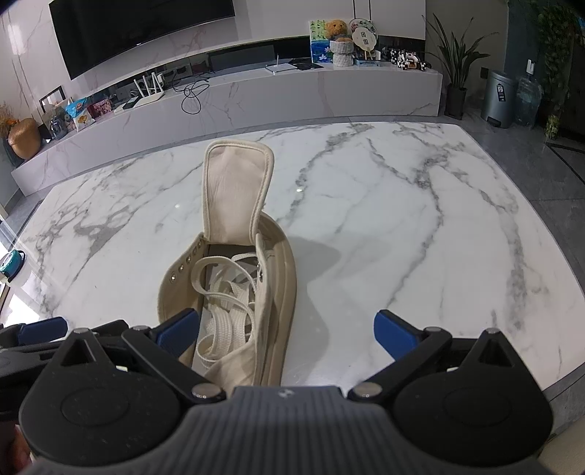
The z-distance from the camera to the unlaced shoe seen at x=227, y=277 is 10.3 inches.
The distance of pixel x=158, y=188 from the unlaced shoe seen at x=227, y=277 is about 12.7 inches.
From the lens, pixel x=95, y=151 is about 59.4 inches away.
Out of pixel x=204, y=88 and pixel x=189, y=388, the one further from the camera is pixel x=204, y=88.
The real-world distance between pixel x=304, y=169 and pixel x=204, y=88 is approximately 49.7 inches.
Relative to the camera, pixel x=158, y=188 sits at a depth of 18.9 inches.
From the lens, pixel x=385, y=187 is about 15.8 inches away.
